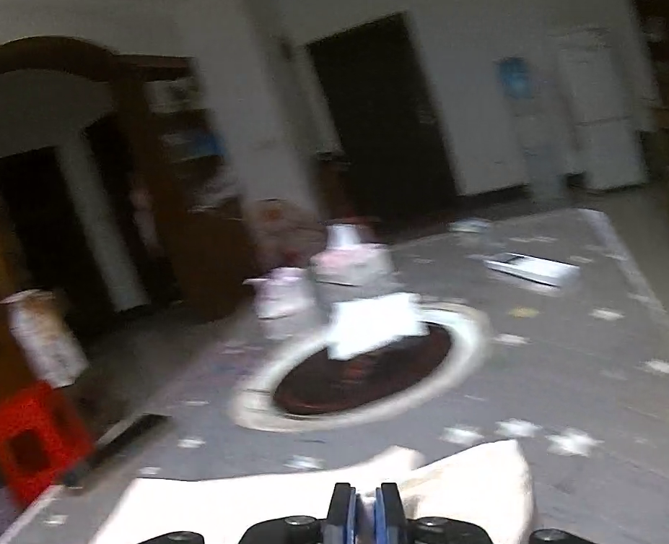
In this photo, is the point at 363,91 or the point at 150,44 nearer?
the point at 150,44

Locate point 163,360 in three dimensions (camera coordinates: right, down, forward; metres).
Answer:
(-1.172, 0.576, 3.507)

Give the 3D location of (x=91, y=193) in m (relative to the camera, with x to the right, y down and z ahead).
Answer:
(-2.367, -0.835, 4.867)

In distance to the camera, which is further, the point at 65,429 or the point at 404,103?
the point at 404,103

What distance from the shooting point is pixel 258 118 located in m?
4.368

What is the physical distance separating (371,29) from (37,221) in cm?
353.0

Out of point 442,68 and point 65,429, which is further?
point 442,68

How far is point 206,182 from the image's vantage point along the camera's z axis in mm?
4254

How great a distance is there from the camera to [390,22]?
4631 mm

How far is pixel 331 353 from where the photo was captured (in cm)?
69.0

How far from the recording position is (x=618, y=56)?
394.5 centimetres

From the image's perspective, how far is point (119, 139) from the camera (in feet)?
15.188

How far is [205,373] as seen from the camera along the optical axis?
2.566 ft

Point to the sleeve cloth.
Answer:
(470, 486)

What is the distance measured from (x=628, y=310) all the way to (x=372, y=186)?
459.7 cm

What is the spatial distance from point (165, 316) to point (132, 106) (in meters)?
1.911

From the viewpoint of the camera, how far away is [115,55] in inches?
134.91

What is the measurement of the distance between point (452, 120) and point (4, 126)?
4.013m
